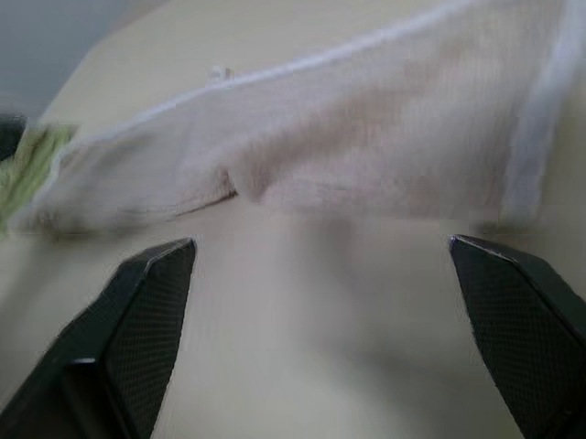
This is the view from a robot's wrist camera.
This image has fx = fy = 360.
- the surface at [179, 191] distance from viewpoint: 216 mm
- the surface at [522, 373] distance from lens: 70 mm
- the surface at [124, 268]-to-surface at [341, 358] depth gap: 41 mm
- line length the surface at [269, 350] to the surface at [341, 358]: 30 mm
- the surface at [275, 343] distance from lens: 132 mm
- the surface at [269, 350] distance from lens: 132 mm
- direct distance the surface at [275, 343]–the surface at [522, 373]: 82 mm
